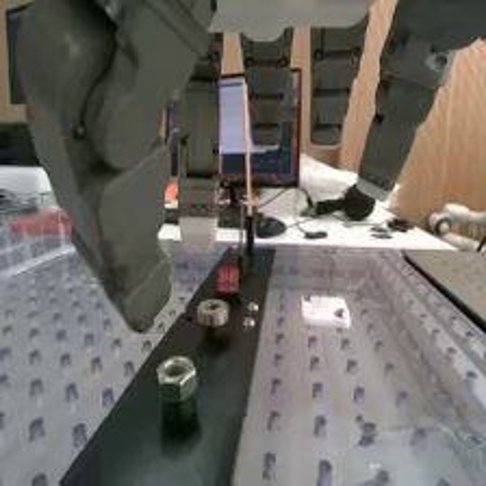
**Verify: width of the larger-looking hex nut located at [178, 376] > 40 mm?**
Nope

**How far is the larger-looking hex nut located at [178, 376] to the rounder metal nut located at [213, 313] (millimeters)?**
Around 63 mm, point to point.

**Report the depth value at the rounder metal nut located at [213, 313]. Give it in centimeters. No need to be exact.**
Around 21 cm.

